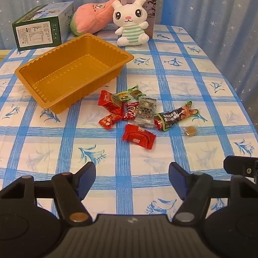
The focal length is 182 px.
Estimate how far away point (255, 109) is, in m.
1.141
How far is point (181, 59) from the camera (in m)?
0.595
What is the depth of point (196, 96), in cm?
47.9
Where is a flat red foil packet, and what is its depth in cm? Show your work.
Pixel: (138, 136)
Opposite edges: (124, 131), (153, 142)
Apparent span = sqrt((153 - 124)^2 + (142 - 131)^2) = 31 px
Physical span: about 6.5 cm
Depth = focal length * physical span / apparent span = 182 * 6.5 / 31 = 38.2 cm
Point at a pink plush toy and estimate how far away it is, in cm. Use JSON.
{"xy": [92, 17], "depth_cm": 60.7}
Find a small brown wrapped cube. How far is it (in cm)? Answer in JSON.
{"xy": [190, 130], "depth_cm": 39.0}
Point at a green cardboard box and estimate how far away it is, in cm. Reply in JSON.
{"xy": [42, 29], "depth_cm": 55.5}
